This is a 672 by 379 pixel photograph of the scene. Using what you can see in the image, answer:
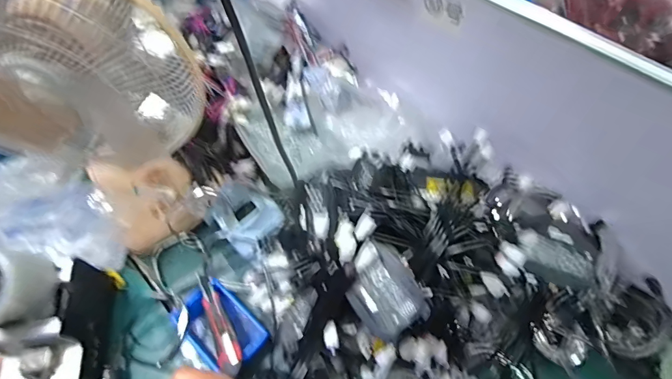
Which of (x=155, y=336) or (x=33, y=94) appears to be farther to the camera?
(x=155, y=336)

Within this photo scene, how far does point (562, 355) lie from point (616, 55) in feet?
1.586

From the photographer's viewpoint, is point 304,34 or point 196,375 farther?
point 304,34

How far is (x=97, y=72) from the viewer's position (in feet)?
1.821

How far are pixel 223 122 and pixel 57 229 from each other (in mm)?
360

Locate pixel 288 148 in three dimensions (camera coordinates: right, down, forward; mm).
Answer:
(-105, -90, 876)

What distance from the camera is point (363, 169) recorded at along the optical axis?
0.613 meters

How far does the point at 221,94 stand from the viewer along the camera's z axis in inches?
32.21

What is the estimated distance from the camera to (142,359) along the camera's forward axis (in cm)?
71.1

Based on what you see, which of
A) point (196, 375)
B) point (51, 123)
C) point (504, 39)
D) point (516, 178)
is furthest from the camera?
point (504, 39)

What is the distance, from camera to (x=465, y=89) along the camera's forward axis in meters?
0.796

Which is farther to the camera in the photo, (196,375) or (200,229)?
(200,229)

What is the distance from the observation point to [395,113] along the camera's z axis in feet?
2.369

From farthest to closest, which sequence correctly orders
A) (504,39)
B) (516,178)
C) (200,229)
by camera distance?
(200,229) → (504,39) → (516,178)

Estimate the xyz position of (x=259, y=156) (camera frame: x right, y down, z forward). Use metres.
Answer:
(-0.157, -0.068, 0.819)

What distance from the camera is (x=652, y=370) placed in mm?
649

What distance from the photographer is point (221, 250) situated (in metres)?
0.778

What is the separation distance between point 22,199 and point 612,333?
3.541 ft

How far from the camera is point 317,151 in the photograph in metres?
0.873

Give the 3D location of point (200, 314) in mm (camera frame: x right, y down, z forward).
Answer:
(-239, 219, 712)

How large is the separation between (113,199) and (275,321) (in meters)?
0.438

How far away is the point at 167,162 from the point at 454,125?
598 mm

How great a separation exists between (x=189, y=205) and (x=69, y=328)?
0.302 m
